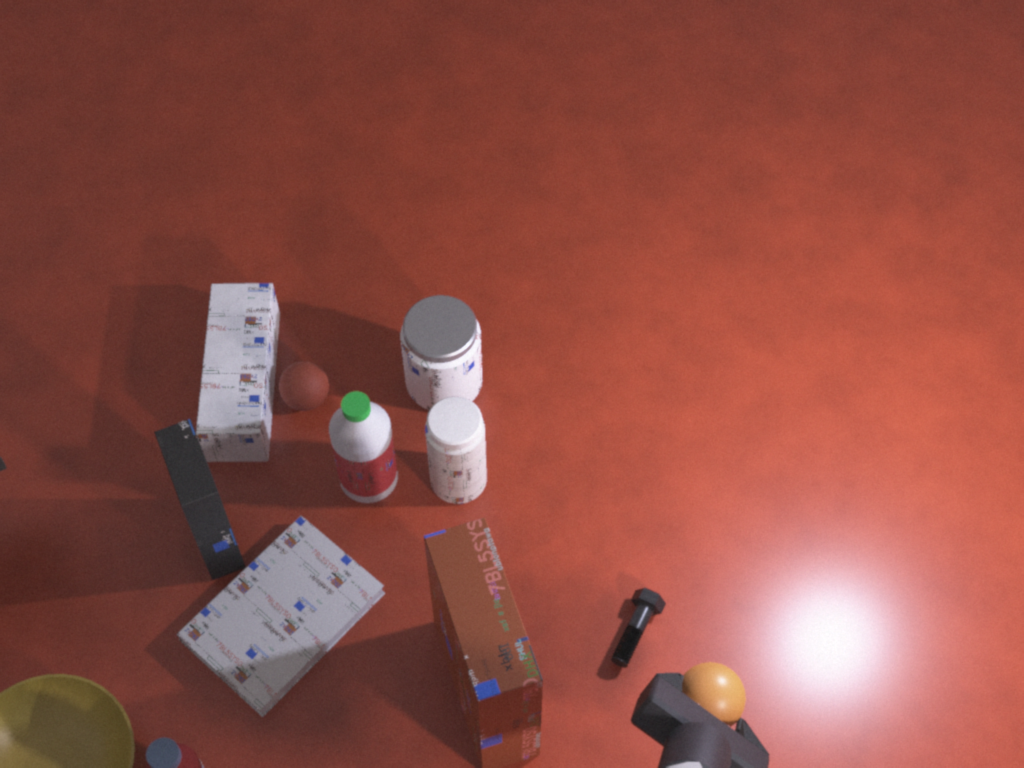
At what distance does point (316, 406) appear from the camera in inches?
71.30

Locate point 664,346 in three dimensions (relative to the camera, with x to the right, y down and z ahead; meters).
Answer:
(0.180, -0.044, 1.875)

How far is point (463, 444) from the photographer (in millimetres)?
1654

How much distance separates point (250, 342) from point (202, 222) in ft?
0.797

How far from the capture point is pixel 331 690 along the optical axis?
5.460 feet

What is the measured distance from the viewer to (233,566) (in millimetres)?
1719

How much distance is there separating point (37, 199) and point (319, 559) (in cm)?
63.1

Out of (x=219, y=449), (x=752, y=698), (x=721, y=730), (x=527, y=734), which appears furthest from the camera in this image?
(x=219, y=449)

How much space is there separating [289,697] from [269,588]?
0.119 m

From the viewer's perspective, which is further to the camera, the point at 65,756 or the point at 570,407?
the point at 570,407

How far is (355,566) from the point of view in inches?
67.40

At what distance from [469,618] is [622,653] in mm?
257

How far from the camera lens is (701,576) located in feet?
5.669

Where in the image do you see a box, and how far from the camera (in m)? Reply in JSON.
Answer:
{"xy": [238, 373], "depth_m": 1.780}

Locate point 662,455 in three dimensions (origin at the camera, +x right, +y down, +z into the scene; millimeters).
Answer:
(171, 81, 1803)

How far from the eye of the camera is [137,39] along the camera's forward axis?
2119 millimetres

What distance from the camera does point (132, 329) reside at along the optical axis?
1890mm

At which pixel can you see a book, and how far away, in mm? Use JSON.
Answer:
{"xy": [281, 615], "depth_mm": 1684}

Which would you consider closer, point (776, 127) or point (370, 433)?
point (370, 433)
